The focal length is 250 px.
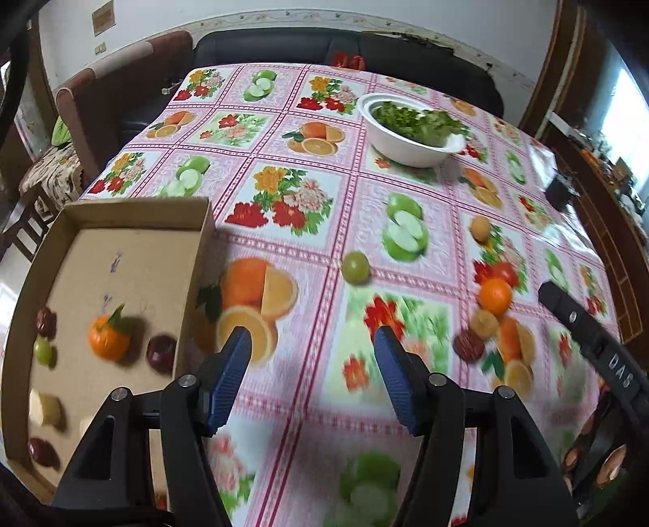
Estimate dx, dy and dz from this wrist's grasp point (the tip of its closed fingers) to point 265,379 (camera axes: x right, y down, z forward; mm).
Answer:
(-31, 42, 24)

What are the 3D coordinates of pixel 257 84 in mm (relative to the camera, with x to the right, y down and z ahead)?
(-94, -313, 343)

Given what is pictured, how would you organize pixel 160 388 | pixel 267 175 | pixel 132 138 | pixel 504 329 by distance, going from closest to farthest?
pixel 160 388 → pixel 504 329 → pixel 267 175 → pixel 132 138

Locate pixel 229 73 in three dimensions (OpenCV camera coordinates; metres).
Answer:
(-0.154, -0.359, 0.346)

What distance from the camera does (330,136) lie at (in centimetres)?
31.1

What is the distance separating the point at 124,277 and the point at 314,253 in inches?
6.84

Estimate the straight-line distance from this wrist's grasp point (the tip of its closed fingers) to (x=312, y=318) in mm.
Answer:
51

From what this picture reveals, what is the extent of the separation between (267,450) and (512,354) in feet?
0.73

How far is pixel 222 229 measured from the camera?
21.9 cm

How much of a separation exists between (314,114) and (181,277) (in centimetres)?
30.4

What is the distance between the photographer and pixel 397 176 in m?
0.27

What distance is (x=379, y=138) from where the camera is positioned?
0.26 metres

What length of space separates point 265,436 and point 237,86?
48.5 cm

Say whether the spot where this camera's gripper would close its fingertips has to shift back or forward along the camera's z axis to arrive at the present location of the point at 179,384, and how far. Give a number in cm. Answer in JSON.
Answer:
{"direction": "back", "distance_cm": 6.1}

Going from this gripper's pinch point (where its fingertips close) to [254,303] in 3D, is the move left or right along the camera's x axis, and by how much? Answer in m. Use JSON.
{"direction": "left", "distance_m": 0.043}

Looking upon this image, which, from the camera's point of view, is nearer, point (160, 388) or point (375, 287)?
point (160, 388)

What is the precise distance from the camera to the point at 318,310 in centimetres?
18.4

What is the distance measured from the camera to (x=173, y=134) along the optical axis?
0.30 meters

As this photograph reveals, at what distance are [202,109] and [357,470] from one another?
504 millimetres

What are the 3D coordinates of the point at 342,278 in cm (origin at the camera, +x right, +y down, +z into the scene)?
(2.5, 1.0, 20.0)

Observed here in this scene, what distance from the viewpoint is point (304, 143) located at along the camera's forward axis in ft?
0.97

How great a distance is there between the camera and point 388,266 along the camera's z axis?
0.21 metres

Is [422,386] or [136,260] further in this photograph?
[136,260]

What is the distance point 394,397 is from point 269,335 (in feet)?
0.36

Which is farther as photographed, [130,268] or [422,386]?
[130,268]

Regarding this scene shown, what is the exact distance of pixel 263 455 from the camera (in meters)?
0.12

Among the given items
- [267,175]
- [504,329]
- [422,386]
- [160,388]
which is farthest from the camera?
[267,175]
